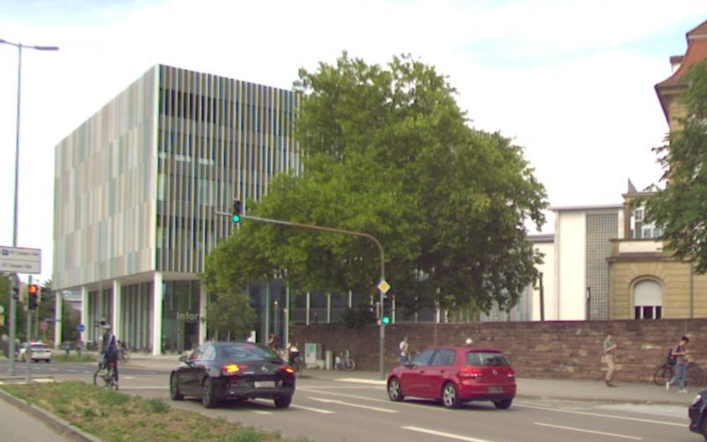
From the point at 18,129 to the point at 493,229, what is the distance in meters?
20.4

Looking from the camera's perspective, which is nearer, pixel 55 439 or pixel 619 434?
pixel 55 439

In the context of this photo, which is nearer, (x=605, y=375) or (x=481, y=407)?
(x=481, y=407)

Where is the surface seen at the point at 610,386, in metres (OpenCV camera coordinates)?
(8.56, 5.33, 26.82)

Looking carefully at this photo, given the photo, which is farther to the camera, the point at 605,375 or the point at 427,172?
the point at 427,172

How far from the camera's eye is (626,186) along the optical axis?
1987 inches

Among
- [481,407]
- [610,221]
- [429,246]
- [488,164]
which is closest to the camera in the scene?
[481,407]

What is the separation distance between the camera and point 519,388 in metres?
18.4

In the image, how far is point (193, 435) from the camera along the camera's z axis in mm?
11899

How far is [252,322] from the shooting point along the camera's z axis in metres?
72.5

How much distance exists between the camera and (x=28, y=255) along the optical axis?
33424 millimetres

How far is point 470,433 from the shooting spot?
561 inches

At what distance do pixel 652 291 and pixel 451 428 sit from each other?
32.6 metres

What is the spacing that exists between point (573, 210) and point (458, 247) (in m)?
34.3

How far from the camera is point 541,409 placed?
21.2 m

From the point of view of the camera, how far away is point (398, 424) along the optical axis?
1563 centimetres

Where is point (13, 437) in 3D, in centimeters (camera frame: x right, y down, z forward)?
(-497, 313, 1298)

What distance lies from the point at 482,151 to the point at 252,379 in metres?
23.1

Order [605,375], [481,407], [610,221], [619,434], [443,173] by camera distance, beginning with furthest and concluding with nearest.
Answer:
[610,221] → [443,173] → [605,375] → [481,407] → [619,434]

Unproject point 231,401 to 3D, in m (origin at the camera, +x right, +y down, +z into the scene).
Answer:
(-2.53, 3.73, 18.09)

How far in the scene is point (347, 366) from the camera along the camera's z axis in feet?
141

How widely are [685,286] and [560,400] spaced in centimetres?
2312

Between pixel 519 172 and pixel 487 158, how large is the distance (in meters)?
3.04
